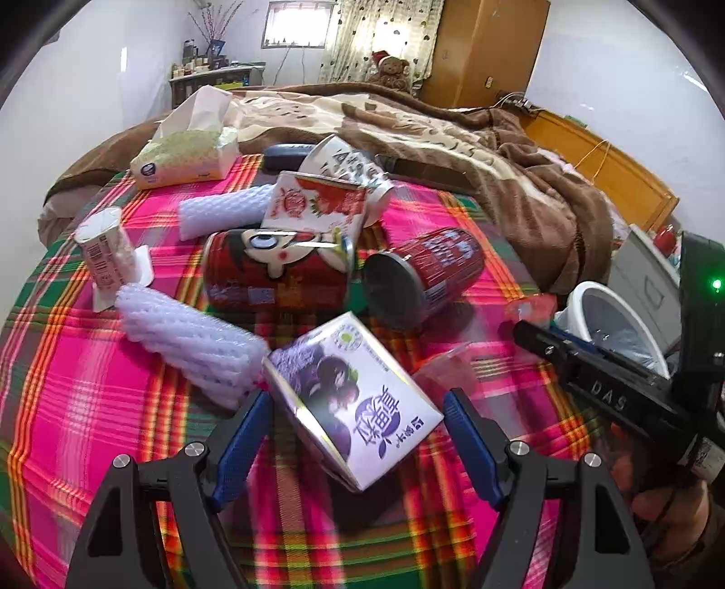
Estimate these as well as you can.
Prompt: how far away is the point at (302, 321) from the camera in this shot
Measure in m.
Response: 0.176m

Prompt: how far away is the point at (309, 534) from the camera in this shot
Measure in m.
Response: 0.098m

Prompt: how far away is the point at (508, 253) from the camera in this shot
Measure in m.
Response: 0.281m

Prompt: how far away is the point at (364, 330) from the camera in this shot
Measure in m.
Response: 0.131m

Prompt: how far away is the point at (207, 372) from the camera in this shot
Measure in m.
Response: 0.124m

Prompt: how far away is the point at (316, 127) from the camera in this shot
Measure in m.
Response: 0.570m

